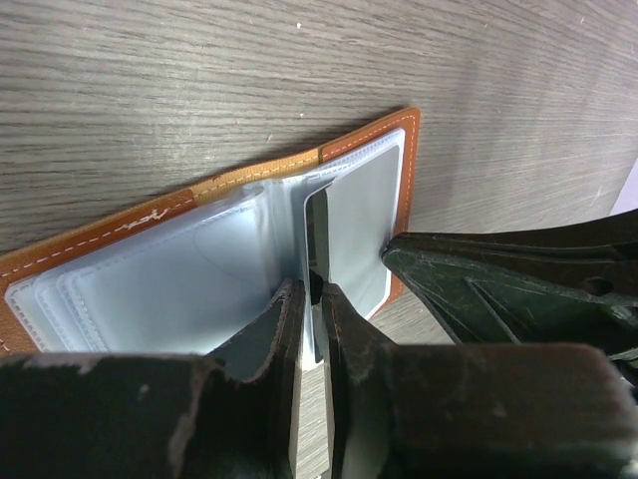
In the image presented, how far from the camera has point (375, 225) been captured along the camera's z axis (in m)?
0.17

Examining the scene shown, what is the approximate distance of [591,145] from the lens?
1.157 ft

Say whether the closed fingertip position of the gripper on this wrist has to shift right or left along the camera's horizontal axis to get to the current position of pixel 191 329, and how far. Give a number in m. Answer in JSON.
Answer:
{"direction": "left", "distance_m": 0.038}

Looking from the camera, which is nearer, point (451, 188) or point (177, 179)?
point (177, 179)

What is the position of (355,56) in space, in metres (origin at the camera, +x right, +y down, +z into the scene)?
(0.012, -0.063, 0.132)

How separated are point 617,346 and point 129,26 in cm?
17.8

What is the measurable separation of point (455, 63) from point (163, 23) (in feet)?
0.42

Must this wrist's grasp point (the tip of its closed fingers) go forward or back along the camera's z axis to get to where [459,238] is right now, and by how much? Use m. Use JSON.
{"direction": "forward", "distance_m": 0.021}

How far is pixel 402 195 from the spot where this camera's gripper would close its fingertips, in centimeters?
6.2

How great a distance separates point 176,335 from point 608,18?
0.33 m

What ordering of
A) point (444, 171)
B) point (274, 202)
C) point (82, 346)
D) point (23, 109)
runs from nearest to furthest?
point (23, 109) < point (82, 346) < point (274, 202) < point (444, 171)

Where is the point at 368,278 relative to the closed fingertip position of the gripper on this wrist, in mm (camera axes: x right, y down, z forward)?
(25, -1, 30)

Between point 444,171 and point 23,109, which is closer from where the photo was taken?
point 23,109

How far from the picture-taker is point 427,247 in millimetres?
167

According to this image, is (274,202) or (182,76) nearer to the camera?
(182,76)

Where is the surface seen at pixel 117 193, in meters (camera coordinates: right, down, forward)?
(-0.052, -0.012, 0.099)

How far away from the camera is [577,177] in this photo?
1.198 ft

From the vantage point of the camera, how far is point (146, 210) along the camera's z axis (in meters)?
0.10

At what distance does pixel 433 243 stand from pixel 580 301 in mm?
58

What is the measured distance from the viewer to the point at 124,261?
103 mm

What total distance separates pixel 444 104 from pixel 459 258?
72mm

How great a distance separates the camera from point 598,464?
0.096 feet

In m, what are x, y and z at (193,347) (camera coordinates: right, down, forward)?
(-0.042, 0.035, 0.129)

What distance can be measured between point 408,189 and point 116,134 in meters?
0.12

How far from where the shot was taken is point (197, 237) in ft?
0.37

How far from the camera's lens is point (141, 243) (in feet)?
0.34

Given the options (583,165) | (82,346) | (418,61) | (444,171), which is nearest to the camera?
(82,346)
